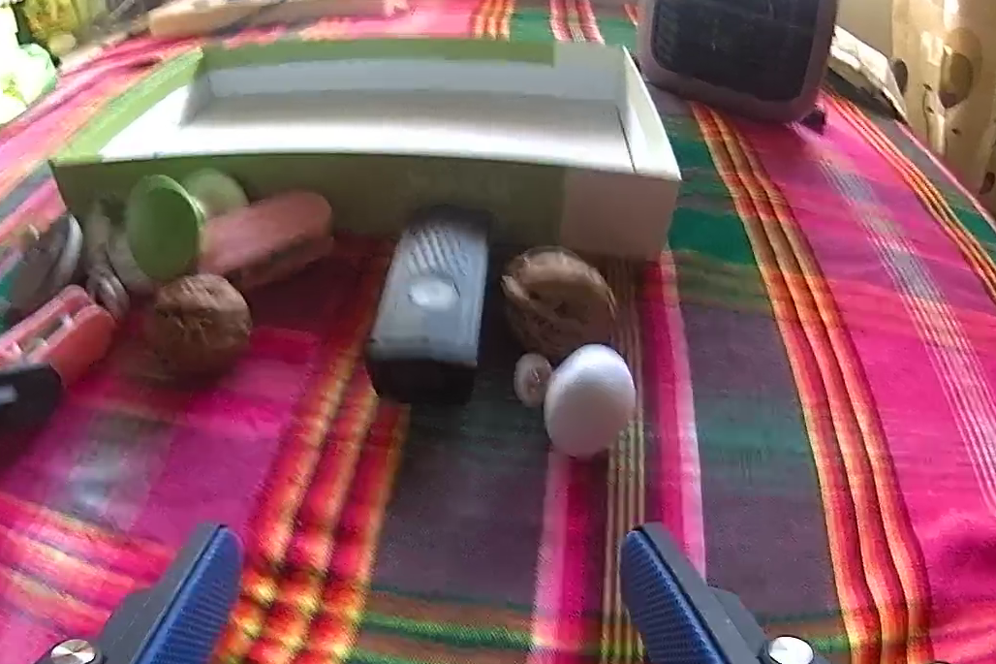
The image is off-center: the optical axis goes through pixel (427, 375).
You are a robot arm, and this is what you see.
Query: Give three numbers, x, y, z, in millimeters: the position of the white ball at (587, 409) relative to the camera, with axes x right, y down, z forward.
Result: [36, 8, 130]
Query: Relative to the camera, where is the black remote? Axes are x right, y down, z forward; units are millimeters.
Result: [-1, -4, 140]
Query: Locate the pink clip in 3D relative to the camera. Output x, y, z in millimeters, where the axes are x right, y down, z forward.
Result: [-109, -12, 160]
